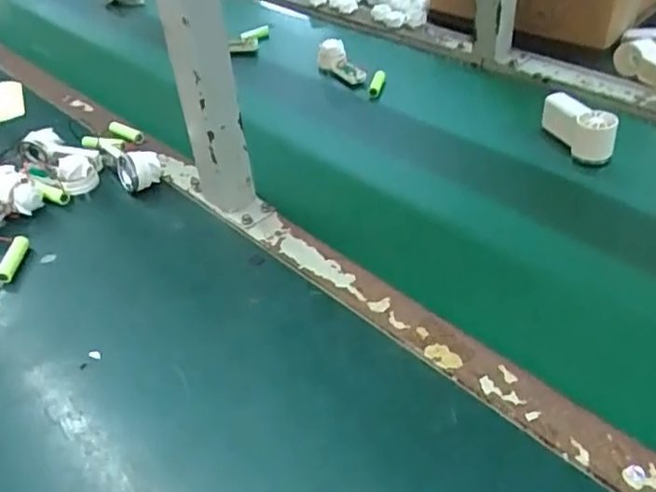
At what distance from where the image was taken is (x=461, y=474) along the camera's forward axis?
0.39 m

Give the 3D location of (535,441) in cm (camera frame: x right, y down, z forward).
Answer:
(13.6, 12.8, 41.0)

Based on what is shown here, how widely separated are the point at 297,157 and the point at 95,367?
12.76 inches

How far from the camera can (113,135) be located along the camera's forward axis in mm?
767

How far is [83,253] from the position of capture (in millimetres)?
622

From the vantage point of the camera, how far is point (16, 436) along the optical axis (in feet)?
1.51

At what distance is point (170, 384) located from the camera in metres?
0.49

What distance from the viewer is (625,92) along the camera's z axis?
73.7cm

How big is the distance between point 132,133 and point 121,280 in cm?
25.4

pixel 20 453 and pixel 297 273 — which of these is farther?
pixel 297 273

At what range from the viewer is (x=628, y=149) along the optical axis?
659 mm

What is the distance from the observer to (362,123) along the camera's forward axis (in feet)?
2.52

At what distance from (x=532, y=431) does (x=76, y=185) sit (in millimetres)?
533

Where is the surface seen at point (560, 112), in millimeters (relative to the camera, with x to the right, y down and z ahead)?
(244, -140, 654)

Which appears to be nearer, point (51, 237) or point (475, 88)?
point (51, 237)

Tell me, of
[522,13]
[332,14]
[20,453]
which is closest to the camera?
[20,453]

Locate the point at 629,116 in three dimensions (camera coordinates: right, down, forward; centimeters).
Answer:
(33.2, -14.2, 68.6)

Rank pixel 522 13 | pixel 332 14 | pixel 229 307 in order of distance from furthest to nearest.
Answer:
pixel 332 14
pixel 522 13
pixel 229 307

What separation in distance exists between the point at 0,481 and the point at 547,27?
0.77 m

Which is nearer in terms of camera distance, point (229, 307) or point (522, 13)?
point (229, 307)

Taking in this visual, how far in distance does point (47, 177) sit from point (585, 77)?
0.64 meters

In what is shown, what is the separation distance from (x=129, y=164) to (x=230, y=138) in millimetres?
139

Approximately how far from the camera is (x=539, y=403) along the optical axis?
428mm
